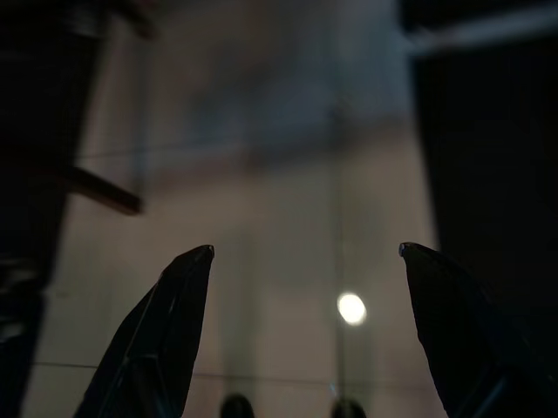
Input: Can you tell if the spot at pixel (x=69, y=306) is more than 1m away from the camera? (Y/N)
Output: N.
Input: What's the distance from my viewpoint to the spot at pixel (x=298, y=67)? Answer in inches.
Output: Roughly 33.4in.
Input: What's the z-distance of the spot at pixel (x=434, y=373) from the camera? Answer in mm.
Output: Roughly 88mm.
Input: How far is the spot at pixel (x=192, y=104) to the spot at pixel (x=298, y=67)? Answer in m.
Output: Roughly 0.291m.
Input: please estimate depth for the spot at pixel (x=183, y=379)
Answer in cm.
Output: Roughly 8.0cm.
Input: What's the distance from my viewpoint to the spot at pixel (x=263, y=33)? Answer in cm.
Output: Roughly 92.4cm.
